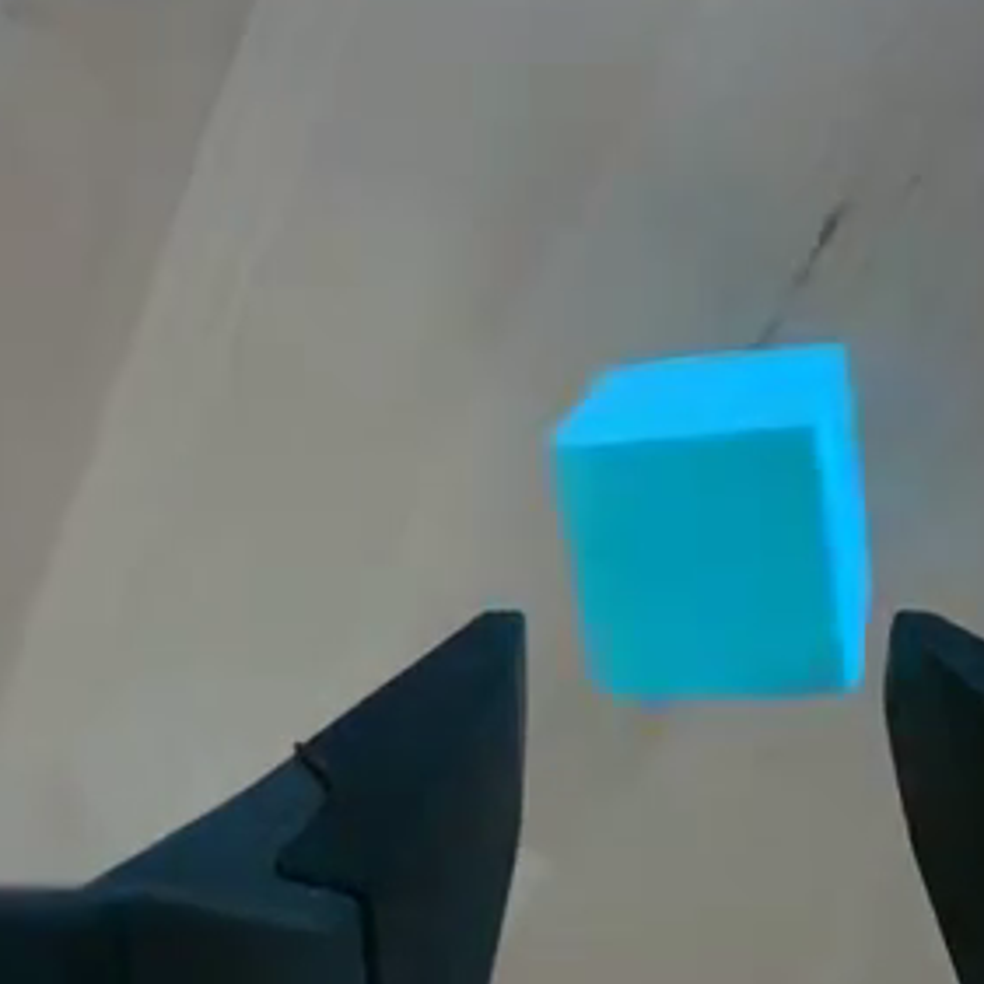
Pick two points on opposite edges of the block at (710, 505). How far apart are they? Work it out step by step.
Physical size ≈ 4.0 cm
Opposite edges: (694, 359), (731, 693)
Apparent size = √((731 - 694)² + (693 - 359)²) = 336 px
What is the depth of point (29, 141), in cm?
15.8
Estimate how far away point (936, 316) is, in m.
0.13
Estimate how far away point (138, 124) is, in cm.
15.3
